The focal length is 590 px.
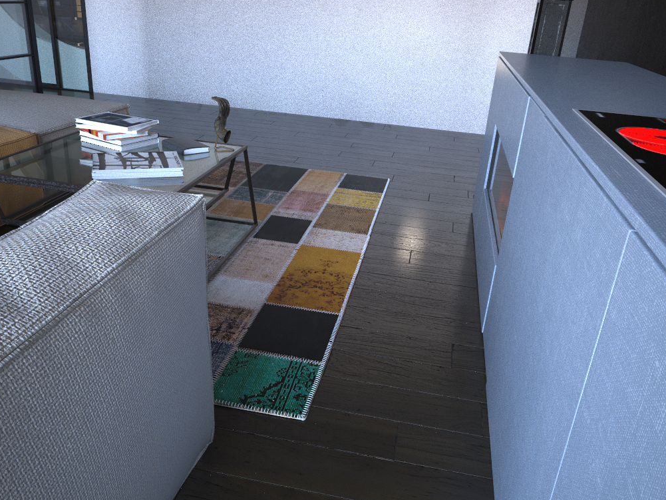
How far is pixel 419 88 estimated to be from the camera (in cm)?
513

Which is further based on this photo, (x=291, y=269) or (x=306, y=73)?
(x=306, y=73)

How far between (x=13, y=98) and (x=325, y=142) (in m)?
2.12

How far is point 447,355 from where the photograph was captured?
192 cm

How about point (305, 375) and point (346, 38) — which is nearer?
point (305, 375)

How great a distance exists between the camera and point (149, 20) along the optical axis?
17.5 feet

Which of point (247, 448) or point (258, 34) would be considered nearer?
point (247, 448)

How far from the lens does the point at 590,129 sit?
3.88 feet

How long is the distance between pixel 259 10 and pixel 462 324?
13.1ft

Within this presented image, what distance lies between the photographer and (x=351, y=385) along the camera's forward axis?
174 cm

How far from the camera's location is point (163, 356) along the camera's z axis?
1.05 metres

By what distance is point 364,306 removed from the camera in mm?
2184

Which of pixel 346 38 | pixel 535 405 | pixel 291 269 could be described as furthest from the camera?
pixel 346 38

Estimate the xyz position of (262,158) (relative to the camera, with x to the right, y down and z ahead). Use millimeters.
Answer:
(-473, -616, 3964)

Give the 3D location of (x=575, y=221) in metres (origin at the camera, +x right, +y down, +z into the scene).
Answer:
(0.40, -0.05, 0.99)

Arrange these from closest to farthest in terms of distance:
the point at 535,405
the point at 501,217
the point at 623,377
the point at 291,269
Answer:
the point at 623,377 → the point at 535,405 → the point at 501,217 → the point at 291,269

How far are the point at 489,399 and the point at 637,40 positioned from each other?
265 inches

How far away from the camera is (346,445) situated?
1509mm

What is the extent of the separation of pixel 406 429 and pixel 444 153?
125 inches

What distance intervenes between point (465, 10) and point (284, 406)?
4179 millimetres

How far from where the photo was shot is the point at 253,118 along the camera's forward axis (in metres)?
5.10

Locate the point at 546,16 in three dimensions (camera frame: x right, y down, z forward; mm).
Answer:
(1088, -1190, 3009)

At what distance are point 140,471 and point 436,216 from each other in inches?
94.7
